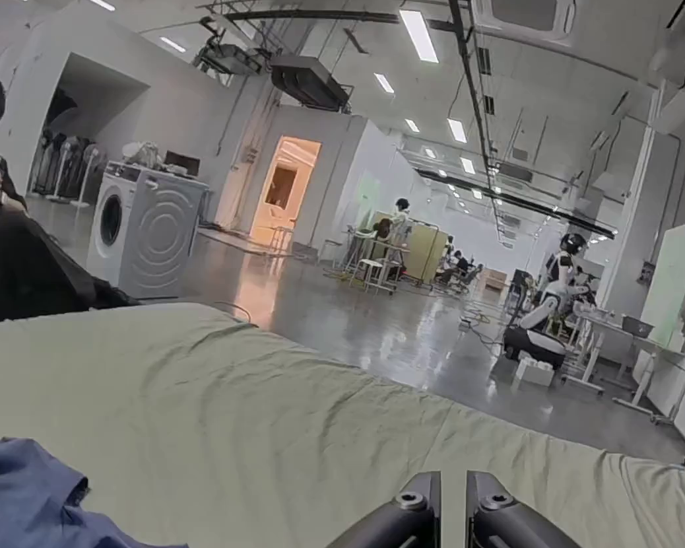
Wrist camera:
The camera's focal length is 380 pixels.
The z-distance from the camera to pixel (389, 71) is 6934mm.
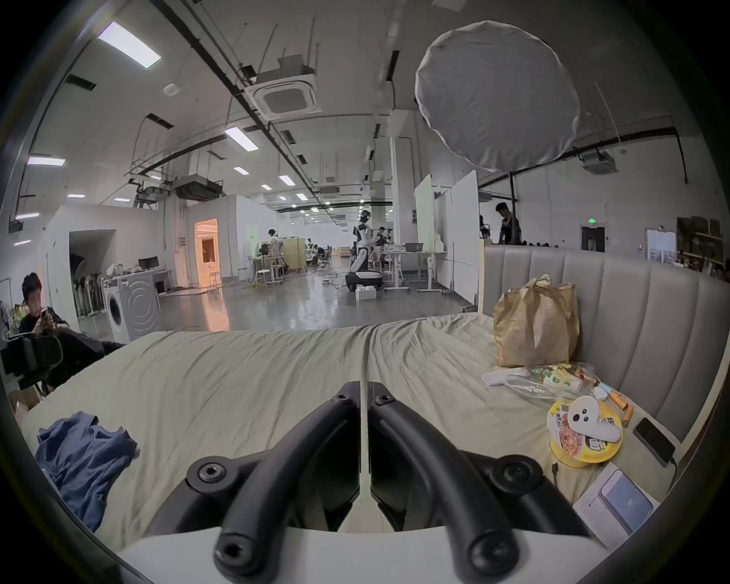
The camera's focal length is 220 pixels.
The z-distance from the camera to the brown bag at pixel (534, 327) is 481mm.
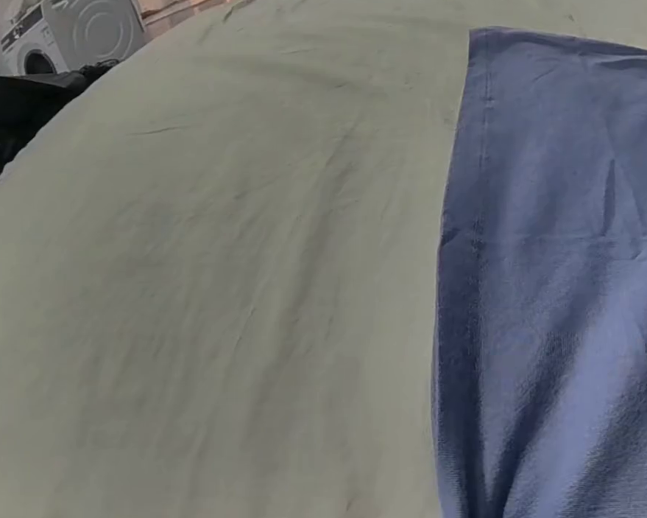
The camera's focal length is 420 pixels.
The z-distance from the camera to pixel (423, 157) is 239mm.
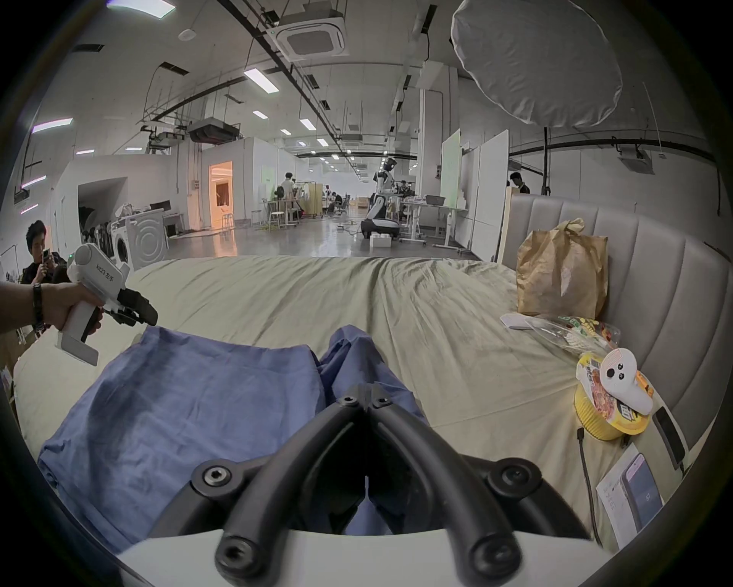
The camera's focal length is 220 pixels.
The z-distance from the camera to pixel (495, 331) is 415mm.
